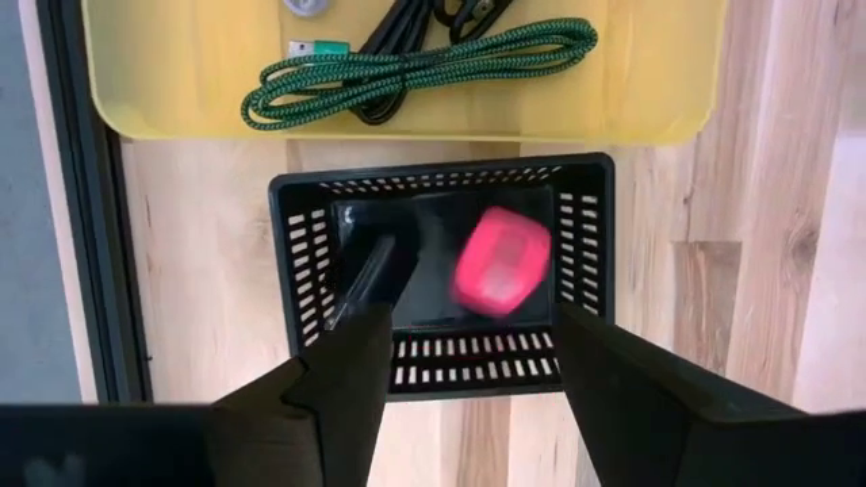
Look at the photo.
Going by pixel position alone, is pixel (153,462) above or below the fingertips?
below
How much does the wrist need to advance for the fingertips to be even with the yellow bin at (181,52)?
15 centimeters
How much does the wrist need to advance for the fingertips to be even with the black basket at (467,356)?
11 centimeters
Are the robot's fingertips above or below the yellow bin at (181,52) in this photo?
below
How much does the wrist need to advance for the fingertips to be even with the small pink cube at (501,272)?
11 centimeters
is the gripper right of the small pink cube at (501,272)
no
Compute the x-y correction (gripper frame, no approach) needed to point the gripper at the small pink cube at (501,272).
2 centimeters right and 3 centimeters down
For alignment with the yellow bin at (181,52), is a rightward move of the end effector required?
no
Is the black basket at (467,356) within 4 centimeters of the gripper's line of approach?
no
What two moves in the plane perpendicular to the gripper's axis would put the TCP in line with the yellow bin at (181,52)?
14 centimeters left and 7 centimeters up
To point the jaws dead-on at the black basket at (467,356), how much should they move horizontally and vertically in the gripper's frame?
1 centimeter right and 8 centimeters down
